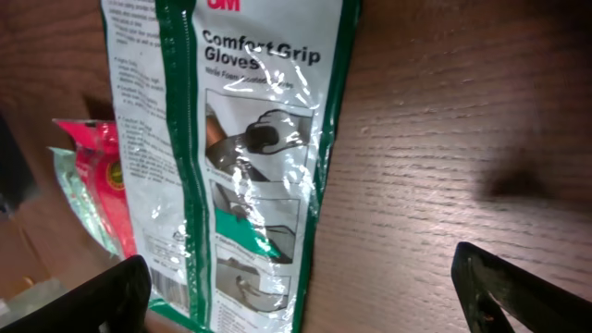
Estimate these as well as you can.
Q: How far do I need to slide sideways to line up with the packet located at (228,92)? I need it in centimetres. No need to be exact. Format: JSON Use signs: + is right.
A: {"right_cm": -3}
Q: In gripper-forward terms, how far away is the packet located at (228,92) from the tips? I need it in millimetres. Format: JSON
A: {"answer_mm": 52}
